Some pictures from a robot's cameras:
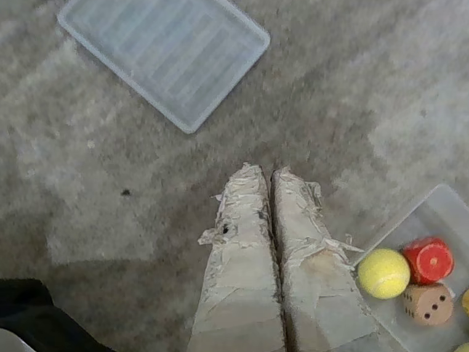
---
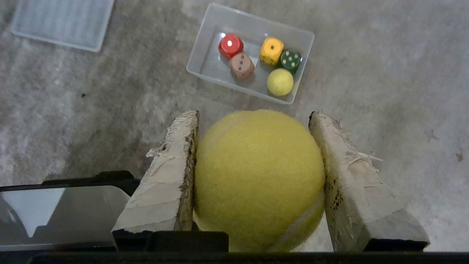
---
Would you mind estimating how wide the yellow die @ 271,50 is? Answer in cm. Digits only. 5.2
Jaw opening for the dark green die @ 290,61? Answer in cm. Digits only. 4.9
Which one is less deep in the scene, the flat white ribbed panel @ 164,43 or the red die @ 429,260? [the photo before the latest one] red die
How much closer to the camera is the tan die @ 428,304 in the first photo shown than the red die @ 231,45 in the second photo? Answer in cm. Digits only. 7.6
